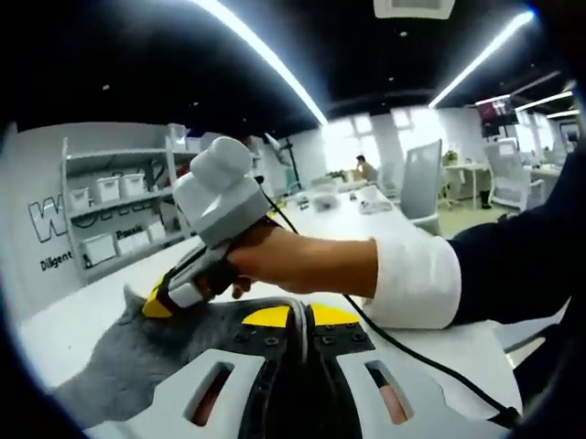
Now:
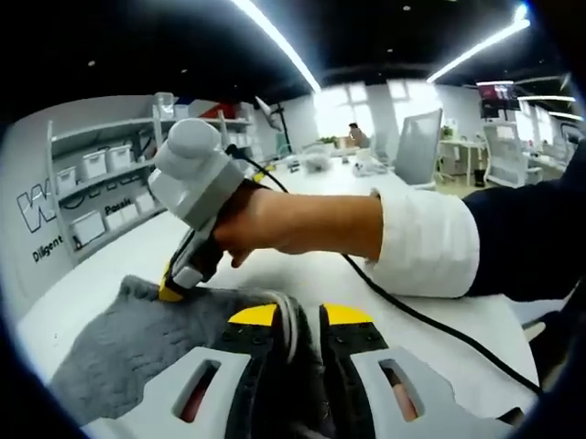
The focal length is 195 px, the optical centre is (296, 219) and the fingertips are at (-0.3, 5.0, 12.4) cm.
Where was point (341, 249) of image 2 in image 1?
[342, 289]
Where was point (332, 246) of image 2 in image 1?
[334, 286]
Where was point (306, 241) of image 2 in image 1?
[311, 282]
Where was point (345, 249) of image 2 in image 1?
[346, 289]
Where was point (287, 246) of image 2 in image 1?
[293, 285]
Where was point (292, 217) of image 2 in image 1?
[299, 257]
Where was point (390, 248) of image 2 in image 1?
[384, 285]
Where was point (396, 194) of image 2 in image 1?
[390, 239]
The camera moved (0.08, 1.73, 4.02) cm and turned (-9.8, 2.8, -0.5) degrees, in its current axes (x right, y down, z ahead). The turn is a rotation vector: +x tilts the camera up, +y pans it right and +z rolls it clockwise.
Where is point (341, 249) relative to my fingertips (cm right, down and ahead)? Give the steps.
Match in image 1: (342, 289)
Lens distortion: too large to triangulate
Depth by eye ≈ 15.9 cm
Right of the camera = (x − centre x) × depth / focal length = (341 − 296) × 15.9 / 195 = 3.7 cm
Down from the camera = (y − centre y) × depth / focal length = (249 − 219) × 15.9 / 195 = 2.4 cm
From the fingertips = (right, down, depth) − fingertips = (3.7, 2.4, 15.9) − (-0.3, 5.0, 12.4) = (4.0, -2.6, 3.5) cm
Between the fingers? no
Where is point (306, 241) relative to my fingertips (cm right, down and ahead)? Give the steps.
Match in image 1: (311, 282)
Lens distortion: too large to triangulate
Depth by eye ≈ 15.7 cm
Right of the camera = (x − centre x) × depth / focal length = (306 − 296) × 15.7 / 195 = 0.8 cm
Down from the camera = (y − centre y) × depth / focal length = (241 − 219) × 15.7 / 195 = 1.8 cm
From the fingertips = (right, down, depth) − fingertips = (0.8, 1.8, 15.7) − (-0.3, 5.0, 12.4) = (1.1, -3.2, 3.3) cm
Between the fingers? no
